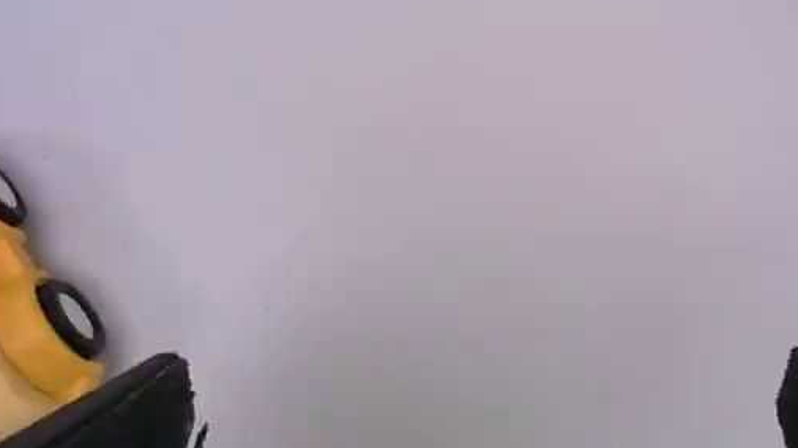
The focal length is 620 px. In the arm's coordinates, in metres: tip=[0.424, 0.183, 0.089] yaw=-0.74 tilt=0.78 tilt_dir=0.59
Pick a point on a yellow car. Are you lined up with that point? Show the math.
Yellow car: at (35, 327)
Spot straight below the gripper: (410, 365)
Offset right in the image ≈ -0.105 m
Offset up in the image ≈ 0.011 m
Image right, in the arm's axes = (cos(yaw), sin(yaw)) = (cos(-0.74), sin(-0.74)) = (0.738, -0.674)
Image up, in the arm's axes = (-sin(yaw), cos(yaw)) = (0.674, 0.738)
Move = offset right × image right + offset up × image up = -0.105 × (0.738, -0.674) + 0.011 × (0.674, 0.738) = (-0.070, 0.079) m
Goal = tip + move = (0.424, 0.183) + (-0.070, 0.079) = (0.354, 0.262) m
Distance to move = √((-0.070)² + 0.079²) = 0.106 m
Lined up (within 0.02 m)? 0.106 ≥ 0.02, so no
